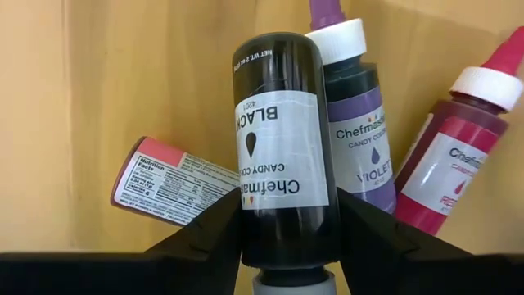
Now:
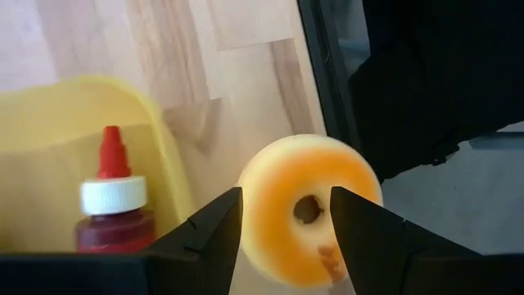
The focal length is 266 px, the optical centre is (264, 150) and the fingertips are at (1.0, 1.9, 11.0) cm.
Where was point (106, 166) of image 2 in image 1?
[506, 62]
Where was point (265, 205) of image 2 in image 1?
out of view
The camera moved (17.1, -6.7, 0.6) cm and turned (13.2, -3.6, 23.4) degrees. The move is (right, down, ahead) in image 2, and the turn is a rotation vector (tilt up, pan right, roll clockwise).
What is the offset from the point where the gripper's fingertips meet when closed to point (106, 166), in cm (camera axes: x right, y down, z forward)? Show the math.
Same point in image 1: (506, 62)
Lens distortion: small
Without the rotation = (506, 62) rotated by (-13.2, 3.6, -23.4) degrees = (472, 34)
Shift in x = 472 − 106 = 366 px
Pixels from centre = 472 − 264 = 208 px
Depth = (focal length × move right − pixels from centre × move ahead) / shift = (266 × 17.1 − 208 × 0.6) / 366 = (4548.6 − 124.8) / 366 = 4423.8 / 366 = 12.1 cm
Right of the camera = (x − centre x) × depth / focal length = (106 − 264) × 12.1 / 266 = -7.2 cm
Down from the camera = (y − centre y) × depth / focal length = (166 − 150) × 12.1 / 266 = 0.7 cm
From the fingertips = (right, down, depth) − fingertips = (-7.2, 0.7, 12.1) − (1.0, 1.9, 11.0) = (-8.2, -1.2, 1.1) cm
Between the fingers? no
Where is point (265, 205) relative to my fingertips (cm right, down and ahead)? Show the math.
Same point in image 1: out of view, so can't triangulate
Depth ≈ 12.8 cm
Right of the camera = (x − centre x) × depth / focal length = (265 − 264) × 12.8 / 266 = 0.0 cm
Down from the camera = (y − centre y) × depth / focal length = (205 − 150) × 12.8 / 266 = 2.6 cm
From the fingertips = (right, down, depth) − fingertips = (0.0, 2.6, 12.8) − (1.0, 1.9, 11.0) = (-1.0, 0.7, 1.8) cm
Between the fingers? maybe
